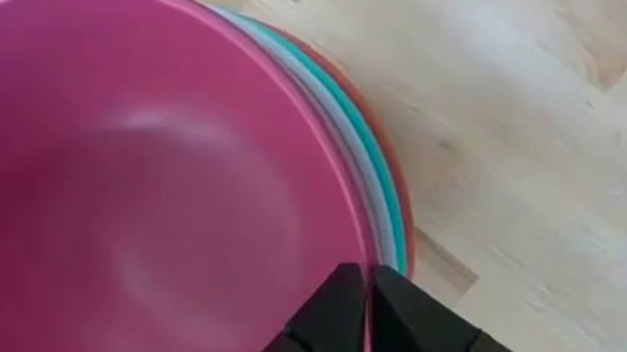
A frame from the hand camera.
Distance of the spot at (165, 125) relative to the spot at (564, 57), in mm? Around 151 millimeters, point to point.
Need to know if the spot at (403, 291) is further from the camera than the spot at (448, 278). No
what is distance of the spot at (393, 289) to the camera
Report lengths in mm. It's 90 millimeters away.
what depth is the spot at (378, 44) at
Report lengths in mm. Close to 227 millimeters.
Give me the depth of the spot at (564, 57). Report lengths in mm. 207 millimeters or so.
What's the camera's distance to the spot at (165, 125), in mm? The camera is 168 millimeters from the spot at (165, 125).
